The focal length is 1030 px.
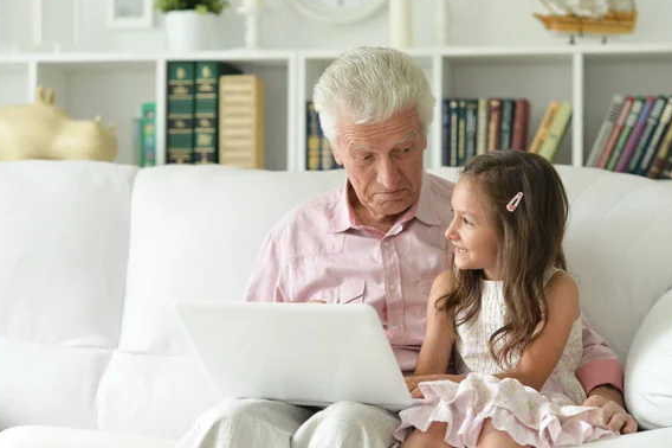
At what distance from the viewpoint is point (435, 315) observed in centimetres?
184

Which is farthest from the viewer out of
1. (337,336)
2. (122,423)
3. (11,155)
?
(11,155)

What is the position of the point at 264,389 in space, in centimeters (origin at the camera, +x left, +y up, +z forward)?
(11, -26, 165)

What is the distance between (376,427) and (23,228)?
3.77 feet

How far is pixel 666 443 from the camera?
1.46 metres

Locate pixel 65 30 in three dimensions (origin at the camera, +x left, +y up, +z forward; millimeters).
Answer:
(875, 626, 3341)

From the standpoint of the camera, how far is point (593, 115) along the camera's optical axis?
3165mm

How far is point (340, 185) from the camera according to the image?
2.26 meters

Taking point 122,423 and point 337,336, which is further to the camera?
point 122,423

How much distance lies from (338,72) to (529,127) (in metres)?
1.31

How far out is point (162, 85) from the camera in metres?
3.18

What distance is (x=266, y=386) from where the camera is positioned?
64.8 inches

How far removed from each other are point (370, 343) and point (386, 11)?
6.53ft

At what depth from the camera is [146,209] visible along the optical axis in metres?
2.33

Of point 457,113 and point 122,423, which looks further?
point 457,113

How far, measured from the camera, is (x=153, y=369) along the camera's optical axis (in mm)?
2194

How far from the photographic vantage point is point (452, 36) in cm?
325

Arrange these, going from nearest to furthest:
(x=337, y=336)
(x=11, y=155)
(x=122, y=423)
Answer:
(x=337, y=336) < (x=122, y=423) < (x=11, y=155)

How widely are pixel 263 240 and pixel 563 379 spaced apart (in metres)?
0.72

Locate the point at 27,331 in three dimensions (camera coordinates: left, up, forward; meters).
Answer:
(0.69, -0.24, 2.30)

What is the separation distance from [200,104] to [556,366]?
5.48 feet

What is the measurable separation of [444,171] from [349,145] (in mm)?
349

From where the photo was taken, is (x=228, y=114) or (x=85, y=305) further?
(x=228, y=114)
